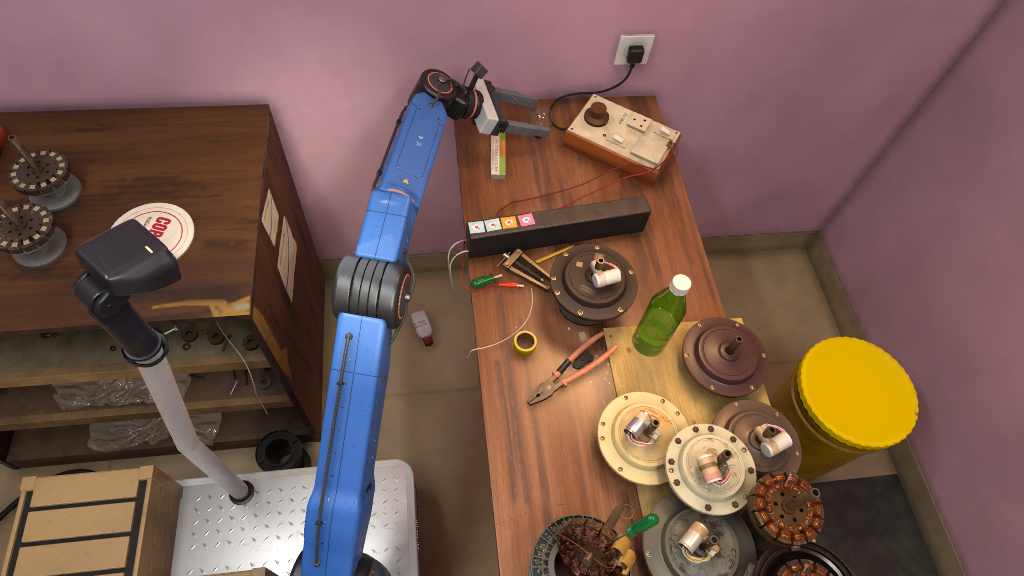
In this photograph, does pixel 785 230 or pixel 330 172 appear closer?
pixel 330 172

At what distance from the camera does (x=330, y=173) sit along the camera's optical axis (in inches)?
72.32

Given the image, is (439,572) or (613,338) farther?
(439,572)

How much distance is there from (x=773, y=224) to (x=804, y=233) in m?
0.150

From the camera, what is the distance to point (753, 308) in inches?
91.98

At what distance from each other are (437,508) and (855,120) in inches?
64.50

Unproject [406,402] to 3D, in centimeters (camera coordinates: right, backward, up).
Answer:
(-32.8, -206.8, -35.6)

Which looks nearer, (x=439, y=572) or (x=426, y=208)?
(x=439, y=572)

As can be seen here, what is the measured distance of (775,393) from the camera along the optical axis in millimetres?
1916

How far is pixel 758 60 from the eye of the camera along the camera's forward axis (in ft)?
5.470

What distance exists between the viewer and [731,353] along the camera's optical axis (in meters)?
1.273

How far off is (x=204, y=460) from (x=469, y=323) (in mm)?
1022

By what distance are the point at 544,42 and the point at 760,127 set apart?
727 millimetres

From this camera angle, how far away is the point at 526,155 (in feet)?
5.212

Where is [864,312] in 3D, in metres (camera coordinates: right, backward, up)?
(1.158, -2.183, -0.080)

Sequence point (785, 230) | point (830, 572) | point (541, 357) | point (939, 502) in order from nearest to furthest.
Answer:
1. point (830, 572)
2. point (541, 357)
3. point (939, 502)
4. point (785, 230)

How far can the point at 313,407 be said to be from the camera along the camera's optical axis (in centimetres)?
190.0

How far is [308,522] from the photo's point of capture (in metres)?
1.152

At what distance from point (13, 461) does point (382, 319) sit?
1417 millimetres

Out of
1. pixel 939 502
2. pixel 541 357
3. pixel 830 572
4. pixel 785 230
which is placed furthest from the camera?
pixel 785 230

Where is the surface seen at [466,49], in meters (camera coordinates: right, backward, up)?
(-0.105, -1.531, 0.549)

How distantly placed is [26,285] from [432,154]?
83.3cm

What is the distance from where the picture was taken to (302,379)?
5.804 feet
